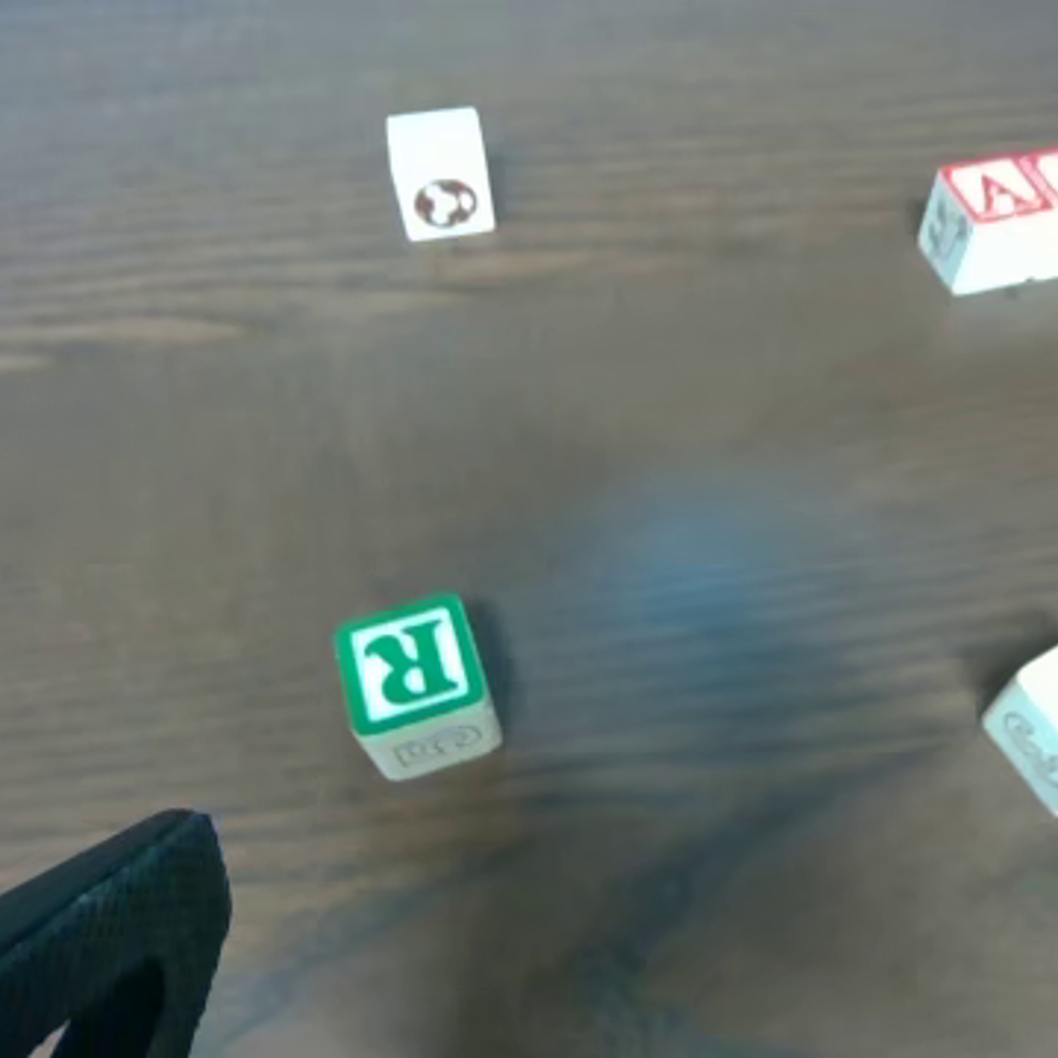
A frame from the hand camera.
Imagine walking toward the camera from a point far beyond both objects along its line of sight. Which would you reach first, the cube @ (421, 709) or the white block @ (433, 142)?
1. the cube 2. the white block
Answer: 2. the white block
If a fog effect that thickens with distance were added to this image, which of the white block @ (433, 142) or the cube @ (421, 709) would look more washed out?
1. the white block 2. the cube
Answer: 1. the white block
